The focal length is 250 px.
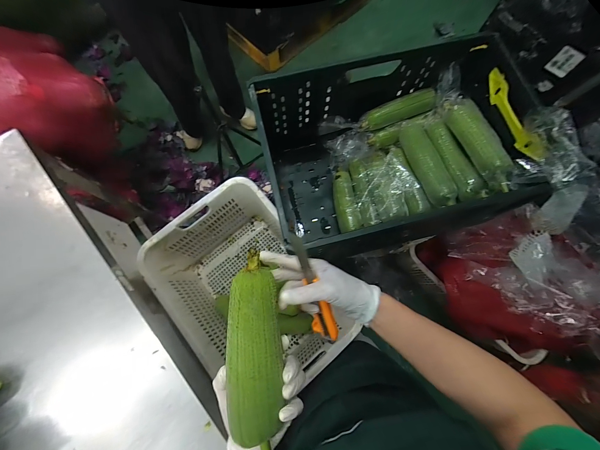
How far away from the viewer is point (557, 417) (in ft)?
0.790

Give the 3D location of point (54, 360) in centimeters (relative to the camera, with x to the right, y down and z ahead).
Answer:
(-43.6, 24.1, 44.8)

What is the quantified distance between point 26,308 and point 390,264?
106.6 cm

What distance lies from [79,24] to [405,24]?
66.59 inches

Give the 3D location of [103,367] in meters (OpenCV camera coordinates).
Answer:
(-0.345, 0.250, 0.442)

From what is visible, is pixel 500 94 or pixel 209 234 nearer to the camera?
pixel 500 94

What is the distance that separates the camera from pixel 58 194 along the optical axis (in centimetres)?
52.2

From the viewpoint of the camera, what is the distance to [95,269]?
1.576ft

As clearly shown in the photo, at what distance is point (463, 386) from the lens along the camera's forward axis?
0.905ft

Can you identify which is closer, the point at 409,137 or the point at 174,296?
the point at 409,137

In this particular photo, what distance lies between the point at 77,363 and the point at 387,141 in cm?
82.6

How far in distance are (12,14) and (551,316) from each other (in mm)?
2027

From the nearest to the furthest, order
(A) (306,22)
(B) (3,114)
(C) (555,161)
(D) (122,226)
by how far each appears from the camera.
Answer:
(C) (555,161)
(B) (3,114)
(D) (122,226)
(A) (306,22)

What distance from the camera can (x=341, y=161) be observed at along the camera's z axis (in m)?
0.746

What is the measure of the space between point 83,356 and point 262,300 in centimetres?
40.4

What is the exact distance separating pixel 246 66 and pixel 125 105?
668mm

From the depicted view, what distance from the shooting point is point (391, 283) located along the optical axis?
106.1 cm

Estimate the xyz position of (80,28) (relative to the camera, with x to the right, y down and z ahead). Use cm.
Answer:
(-117.5, -105.1, 135.1)

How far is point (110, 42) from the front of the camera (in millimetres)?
1277

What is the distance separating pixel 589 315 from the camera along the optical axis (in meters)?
0.550

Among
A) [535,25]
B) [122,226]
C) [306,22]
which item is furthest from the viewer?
[306,22]

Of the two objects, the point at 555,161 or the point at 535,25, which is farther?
the point at 535,25

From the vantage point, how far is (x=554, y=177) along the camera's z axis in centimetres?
43.6
